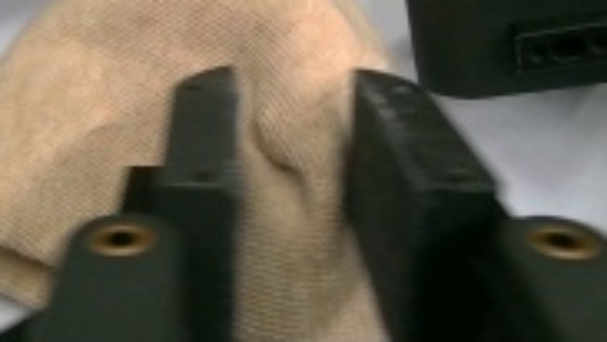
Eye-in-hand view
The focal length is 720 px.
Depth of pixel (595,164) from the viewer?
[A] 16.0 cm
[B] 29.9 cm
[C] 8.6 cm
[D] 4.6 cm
[A] 16.0 cm

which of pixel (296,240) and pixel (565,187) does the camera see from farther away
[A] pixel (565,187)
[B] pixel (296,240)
[A] pixel (565,187)

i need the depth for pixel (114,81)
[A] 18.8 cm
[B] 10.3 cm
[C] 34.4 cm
[B] 10.3 cm

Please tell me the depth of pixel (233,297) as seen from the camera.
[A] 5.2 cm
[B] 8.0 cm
[B] 8.0 cm

